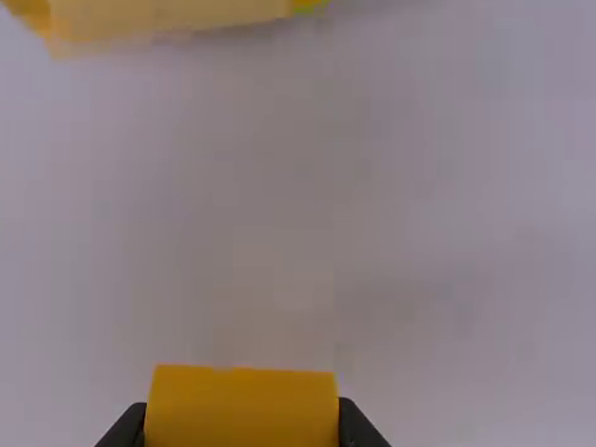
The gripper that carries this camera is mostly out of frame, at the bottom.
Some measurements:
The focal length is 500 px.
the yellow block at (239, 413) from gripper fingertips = 15 mm.
